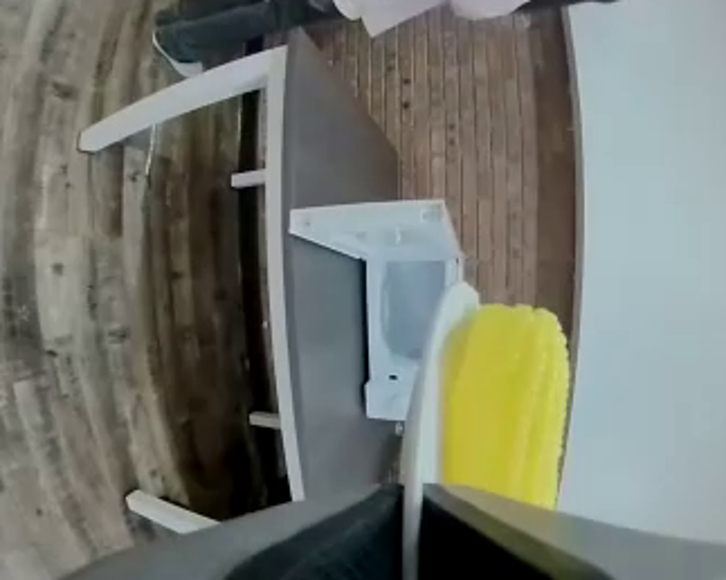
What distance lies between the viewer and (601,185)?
3.122ft

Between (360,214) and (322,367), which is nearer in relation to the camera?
(360,214)

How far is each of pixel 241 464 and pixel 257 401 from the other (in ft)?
1.003

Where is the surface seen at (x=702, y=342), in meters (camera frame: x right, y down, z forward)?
(1.193, 0.161, 0.840)

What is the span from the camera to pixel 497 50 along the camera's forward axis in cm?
115.1

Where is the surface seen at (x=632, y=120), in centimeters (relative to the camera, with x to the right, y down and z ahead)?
(89.6, -61.6, 89.6)

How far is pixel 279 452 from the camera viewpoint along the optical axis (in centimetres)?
156.4

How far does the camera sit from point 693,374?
853mm

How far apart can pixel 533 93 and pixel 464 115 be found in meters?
0.287

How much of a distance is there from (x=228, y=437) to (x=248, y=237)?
0.894 m

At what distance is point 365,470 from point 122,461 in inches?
30.52

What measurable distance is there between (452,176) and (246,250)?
962 millimetres

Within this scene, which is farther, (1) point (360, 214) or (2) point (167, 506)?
(2) point (167, 506)

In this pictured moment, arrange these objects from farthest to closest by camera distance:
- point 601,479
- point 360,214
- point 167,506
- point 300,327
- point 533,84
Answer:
1. point 533,84
2. point 601,479
3. point 167,506
4. point 300,327
5. point 360,214

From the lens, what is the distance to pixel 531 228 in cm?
115.4

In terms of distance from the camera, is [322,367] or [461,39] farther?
[461,39]

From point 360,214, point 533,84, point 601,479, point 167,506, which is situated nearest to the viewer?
point 360,214

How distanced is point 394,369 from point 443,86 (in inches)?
43.56

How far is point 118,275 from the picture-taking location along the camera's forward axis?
971 mm

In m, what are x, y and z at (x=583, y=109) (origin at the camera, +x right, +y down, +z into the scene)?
(0.727, -0.645, 0.954)

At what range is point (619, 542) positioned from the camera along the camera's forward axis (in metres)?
0.049

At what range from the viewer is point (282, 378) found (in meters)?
0.597

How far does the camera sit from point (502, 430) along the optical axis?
116 mm
